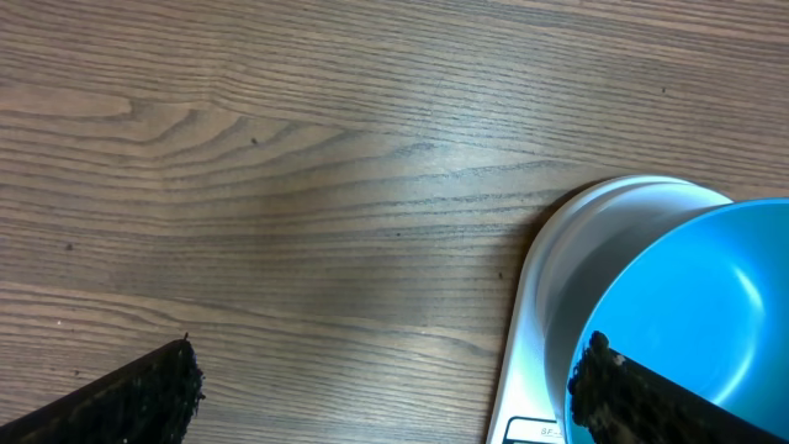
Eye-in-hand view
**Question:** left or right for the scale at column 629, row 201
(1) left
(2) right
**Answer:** 2

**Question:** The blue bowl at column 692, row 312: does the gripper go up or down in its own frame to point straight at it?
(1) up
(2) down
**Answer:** 2

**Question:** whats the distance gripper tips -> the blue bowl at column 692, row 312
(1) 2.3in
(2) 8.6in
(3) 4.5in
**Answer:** 2

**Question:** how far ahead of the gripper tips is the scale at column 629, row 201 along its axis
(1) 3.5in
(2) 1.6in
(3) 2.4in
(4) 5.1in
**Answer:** 4

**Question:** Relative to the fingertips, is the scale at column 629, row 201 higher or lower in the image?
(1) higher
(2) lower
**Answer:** 1

